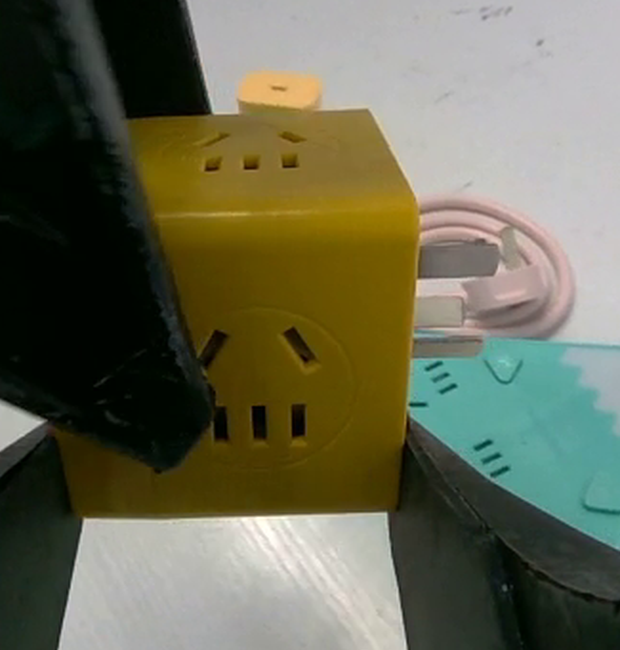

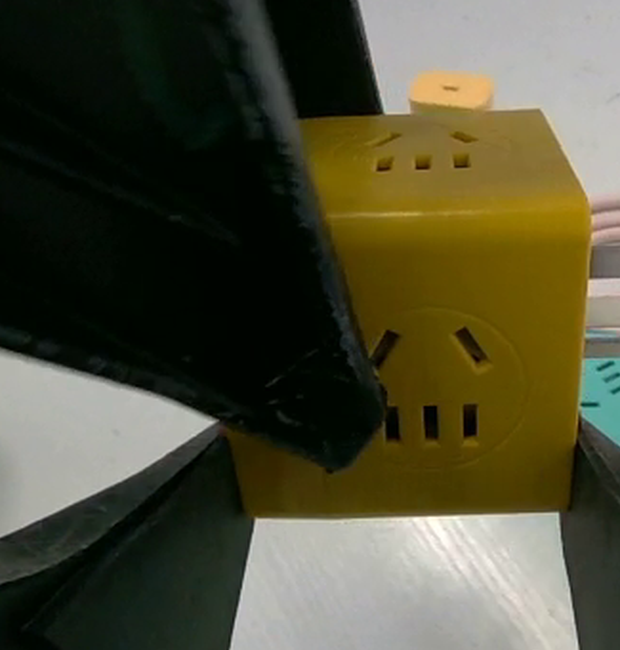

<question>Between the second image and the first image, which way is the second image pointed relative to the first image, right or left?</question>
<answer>left</answer>
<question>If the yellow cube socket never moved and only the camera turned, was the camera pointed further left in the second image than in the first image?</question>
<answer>yes</answer>
